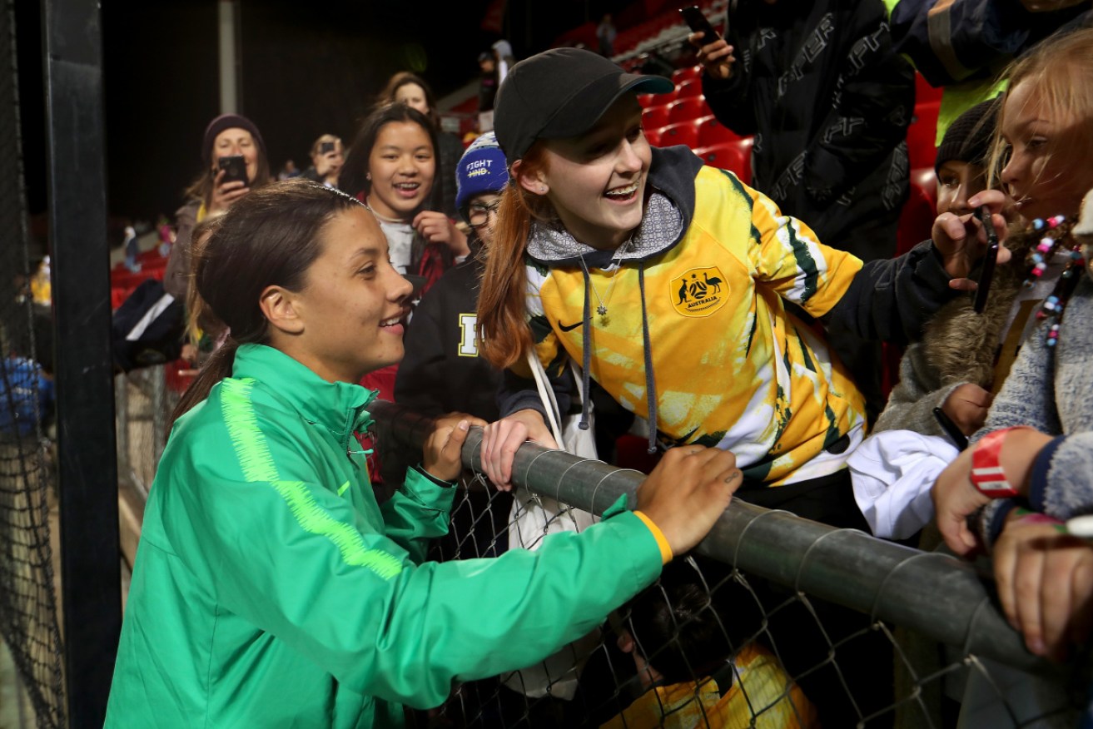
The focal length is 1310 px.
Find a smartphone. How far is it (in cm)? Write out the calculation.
Location: (986, 260)
Edges: (981, 313), (989, 209)
Span in the image = √((989 - 981)² + (313 - 209)²) = 104 px
Actual span ≈ 13.4 cm
Depth = focal length × actual span / span in the image = 1310 × 13.4 / 104 = 168.8 cm
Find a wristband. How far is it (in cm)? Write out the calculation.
Location: (991, 467)
Edges: (989, 434), (992, 498)
Span in the image = √((992 - 989)² + (498 - 434)²) = 64 px
Actual span ≈ 6.4 cm
Depth = focal length × actual span / span in the image = 1310 × 6.4 / 64 = 131.0 cm
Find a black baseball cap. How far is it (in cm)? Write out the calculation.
Location: (561, 96)
Edges: (493, 121), (668, 79)
Span in the image = √((668 - 493)² + (121 - 79)²) = 180 px
Actual span ≈ 26.3 cm
Depth = focal length × actual span / span in the image = 1310 × 26.3 / 180 = 191.4 cm
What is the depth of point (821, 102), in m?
2.489
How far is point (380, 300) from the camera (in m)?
1.848
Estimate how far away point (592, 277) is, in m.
2.049
